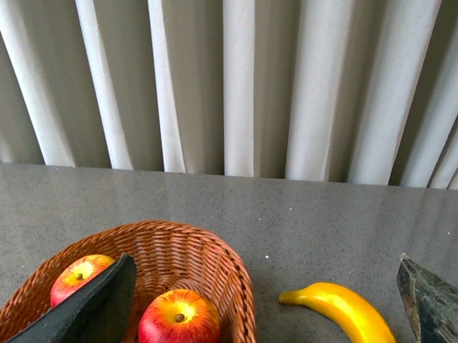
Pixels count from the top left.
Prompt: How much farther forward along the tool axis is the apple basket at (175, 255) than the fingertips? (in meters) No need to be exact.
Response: 0.24 m

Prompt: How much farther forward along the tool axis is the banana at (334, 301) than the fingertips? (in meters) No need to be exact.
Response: 0.18 m

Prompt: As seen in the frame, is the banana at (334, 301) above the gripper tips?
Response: no

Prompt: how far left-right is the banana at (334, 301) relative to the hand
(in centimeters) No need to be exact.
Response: 10 cm to the right

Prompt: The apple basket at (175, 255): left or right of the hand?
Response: left

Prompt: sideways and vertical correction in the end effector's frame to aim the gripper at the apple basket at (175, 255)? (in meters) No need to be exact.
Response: 0.08 m to the left, 0.20 m down

